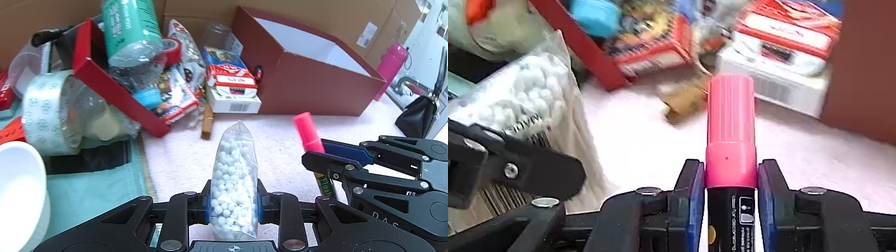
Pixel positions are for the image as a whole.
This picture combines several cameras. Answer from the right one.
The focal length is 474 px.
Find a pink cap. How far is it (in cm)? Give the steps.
Pixel: (732, 133)
Edge pixels: (706, 131), (754, 130)
Span in pixels = √((754 - 706)² + (131 - 130)²) = 48 px
True span ≈ 1.4 cm
Distance from the camera = focal length · true span / span in pixels = 474 · 1.4 / 48 = 13.8 cm
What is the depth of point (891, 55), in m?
0.234
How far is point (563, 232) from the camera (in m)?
0.086
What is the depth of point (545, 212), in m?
0.086
